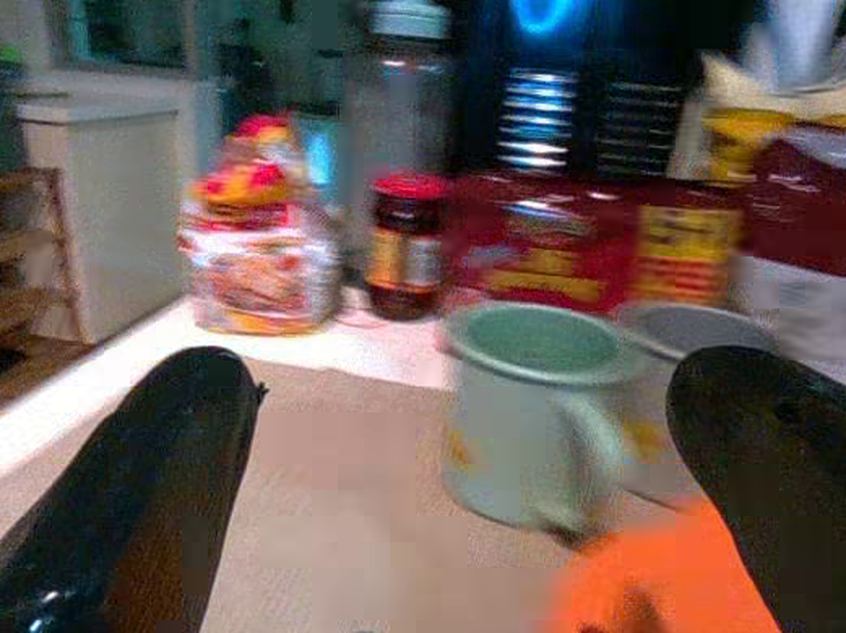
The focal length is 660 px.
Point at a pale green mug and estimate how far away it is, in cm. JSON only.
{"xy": [536, 448], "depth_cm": 27.4}
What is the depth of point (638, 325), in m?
0.34
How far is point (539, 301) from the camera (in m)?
0.43
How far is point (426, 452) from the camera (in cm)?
34.5
